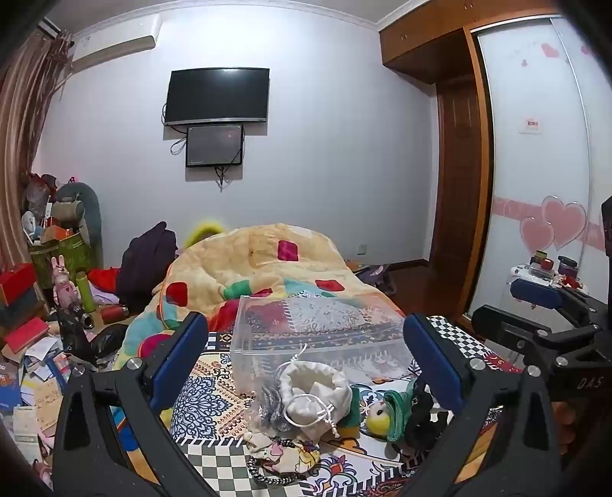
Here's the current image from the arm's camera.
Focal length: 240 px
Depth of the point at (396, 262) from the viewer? about 2.27 metres
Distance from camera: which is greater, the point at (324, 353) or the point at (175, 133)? the point at (175, 133)
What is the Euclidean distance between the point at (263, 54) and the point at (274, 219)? about 1.33 metres
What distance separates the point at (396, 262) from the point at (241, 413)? about 2.28 metres
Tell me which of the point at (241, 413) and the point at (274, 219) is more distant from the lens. the point at (274, 219)
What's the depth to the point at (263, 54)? about 1.32 metres
